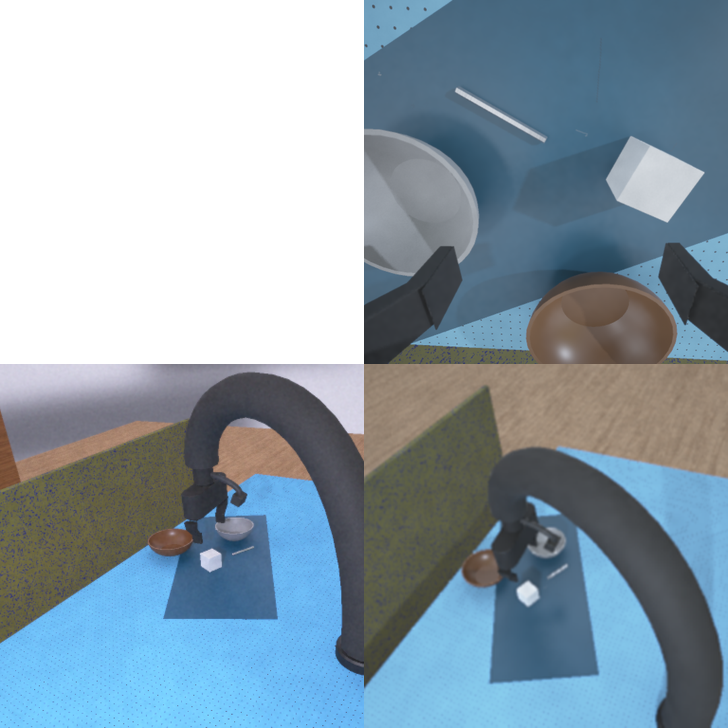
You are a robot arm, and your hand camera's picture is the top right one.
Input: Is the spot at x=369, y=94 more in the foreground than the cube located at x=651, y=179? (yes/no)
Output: no
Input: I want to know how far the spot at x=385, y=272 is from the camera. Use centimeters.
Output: around 20 cm
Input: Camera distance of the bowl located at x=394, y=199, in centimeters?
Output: around 17 cm
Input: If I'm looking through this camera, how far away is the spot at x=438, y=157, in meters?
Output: around 0.12 m
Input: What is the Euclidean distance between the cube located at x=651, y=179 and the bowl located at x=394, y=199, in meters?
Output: around 0.18 m
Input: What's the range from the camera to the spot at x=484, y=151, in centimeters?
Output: around 15 cm
